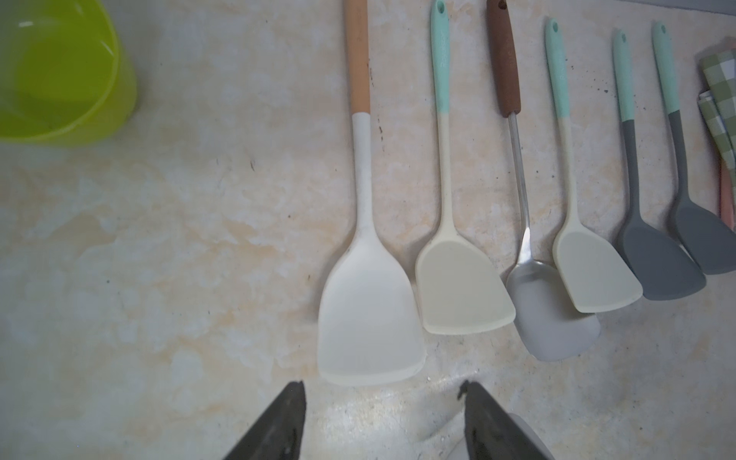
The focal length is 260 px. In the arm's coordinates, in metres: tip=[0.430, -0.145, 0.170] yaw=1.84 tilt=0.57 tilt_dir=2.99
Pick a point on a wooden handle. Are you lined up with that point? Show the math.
Wooden handle: pixel (504, 51)
Spot straight below the gripper: (336, 310)
Offset right in the image ≈ 0.172 m
Offset up in the image ≈ 0.247 m
Image right, in the arm's axes = (cos(yaw), sin(yaw)) = (cos(1.84), sin(1.84)) = (-0.266, 0.964)
Image up, in the arm's axes = (-sin(yaw), cos(yaw)) = (-0.964, -0.266)
Move = offset right × image right + offset up × image up = 0.172 × (-0.266, 0.964) + 0.247 × (-0.964, -0.266) = (-0.284, 0.100) m
New position = tip + move = (0.430, -0.145) + (-0.284, 0.100) = (0.146, -0.045) m
Length of the move = √((-0.284)² + 0.100²) = 0.301 m
Lined up (within 0.02 m)? 0.301 ≥ 0.02, so no
